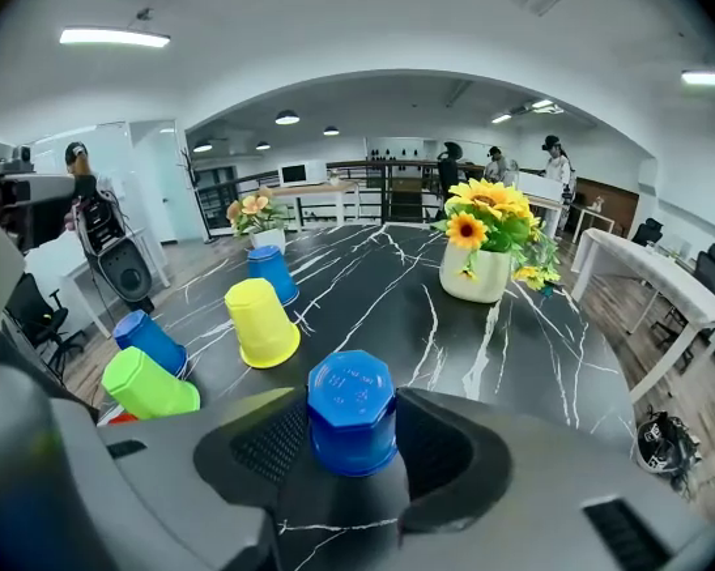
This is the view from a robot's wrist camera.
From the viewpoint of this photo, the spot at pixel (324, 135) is 3.838 metres away.
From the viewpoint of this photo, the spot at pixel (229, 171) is 4.015 metres away.
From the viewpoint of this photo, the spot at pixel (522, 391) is 0.153 metres away.
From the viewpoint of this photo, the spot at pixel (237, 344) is 0.222 metres away.
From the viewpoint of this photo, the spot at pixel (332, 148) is 3.998 metres away.
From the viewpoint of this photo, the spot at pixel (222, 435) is 0.050 metres away.
